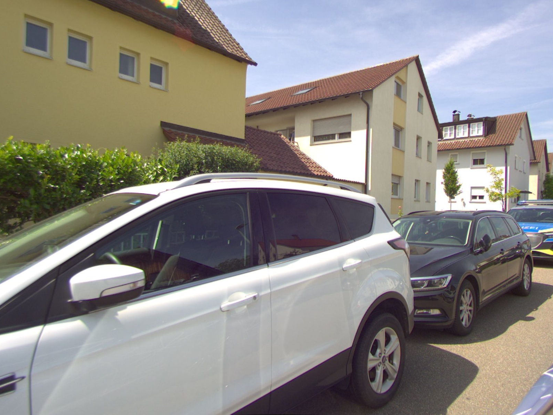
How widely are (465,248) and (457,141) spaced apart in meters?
29.9

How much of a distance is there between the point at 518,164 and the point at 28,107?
34.6 m

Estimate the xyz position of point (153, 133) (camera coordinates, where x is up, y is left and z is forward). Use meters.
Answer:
(2.05, 3.56, 9.92)

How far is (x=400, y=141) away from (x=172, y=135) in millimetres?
14353

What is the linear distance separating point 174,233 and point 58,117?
23.3 feet

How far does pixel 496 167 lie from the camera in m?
25.0

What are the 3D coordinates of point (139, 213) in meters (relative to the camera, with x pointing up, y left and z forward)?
(-0.02, 0.60, 1.51)

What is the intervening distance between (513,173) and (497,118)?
637cm

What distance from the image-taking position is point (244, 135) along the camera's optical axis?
13100 mm

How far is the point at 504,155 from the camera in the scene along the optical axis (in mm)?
27883

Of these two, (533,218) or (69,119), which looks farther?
(533,218)

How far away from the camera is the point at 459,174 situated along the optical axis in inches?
1078

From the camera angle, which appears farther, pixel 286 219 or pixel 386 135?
pixel 386 135

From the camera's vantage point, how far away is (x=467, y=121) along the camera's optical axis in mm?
30550

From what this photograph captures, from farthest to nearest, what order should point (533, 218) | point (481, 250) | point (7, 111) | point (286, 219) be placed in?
point (533, 218) → point (7, 111) → point (481, 250) → point (286, 219)

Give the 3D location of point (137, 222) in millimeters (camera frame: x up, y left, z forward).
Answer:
(-63, 625, 1542)

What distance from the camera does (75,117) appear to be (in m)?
8.53

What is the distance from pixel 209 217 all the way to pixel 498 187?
28698 millimetres

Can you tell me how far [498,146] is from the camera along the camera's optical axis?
28.2m

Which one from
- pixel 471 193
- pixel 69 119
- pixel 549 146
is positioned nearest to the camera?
pixel 69 119

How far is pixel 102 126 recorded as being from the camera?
8.97m

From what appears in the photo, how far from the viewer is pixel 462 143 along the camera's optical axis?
3000cm

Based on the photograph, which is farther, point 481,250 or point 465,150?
point 465,150
